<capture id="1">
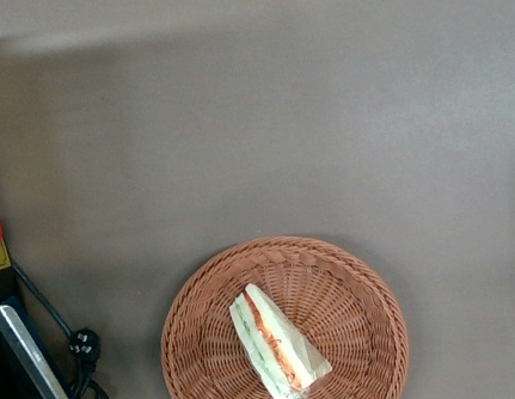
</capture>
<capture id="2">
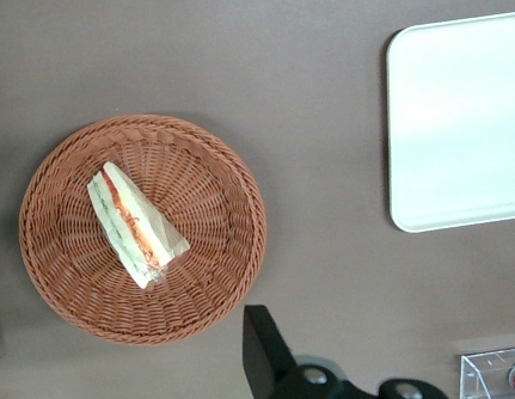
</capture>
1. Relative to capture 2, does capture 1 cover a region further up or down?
up
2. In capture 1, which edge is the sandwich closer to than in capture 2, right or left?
right
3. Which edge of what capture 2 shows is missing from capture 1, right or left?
right
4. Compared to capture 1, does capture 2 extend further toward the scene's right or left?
right
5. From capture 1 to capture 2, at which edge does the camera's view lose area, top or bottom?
top
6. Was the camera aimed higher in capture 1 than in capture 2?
yes
